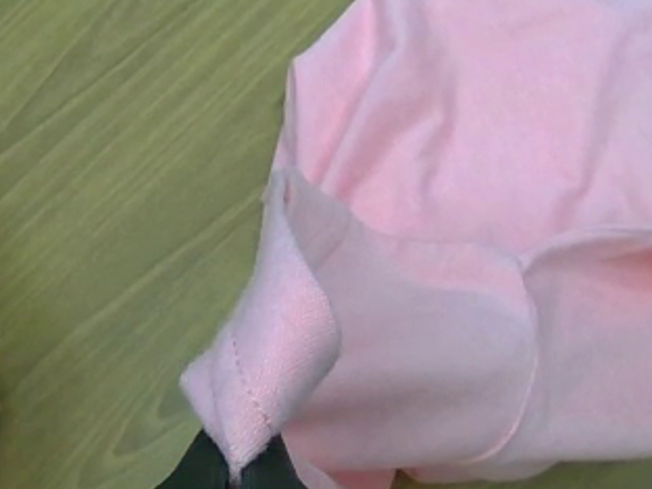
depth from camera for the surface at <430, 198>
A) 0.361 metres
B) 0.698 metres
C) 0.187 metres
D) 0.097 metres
A

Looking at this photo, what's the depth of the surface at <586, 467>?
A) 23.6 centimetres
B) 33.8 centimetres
B

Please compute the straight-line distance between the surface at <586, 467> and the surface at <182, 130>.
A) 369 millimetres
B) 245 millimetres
B

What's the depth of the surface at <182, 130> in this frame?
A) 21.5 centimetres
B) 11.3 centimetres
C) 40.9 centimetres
C

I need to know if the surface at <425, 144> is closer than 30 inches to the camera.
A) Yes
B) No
A

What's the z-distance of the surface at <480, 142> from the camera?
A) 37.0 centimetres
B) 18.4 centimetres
A

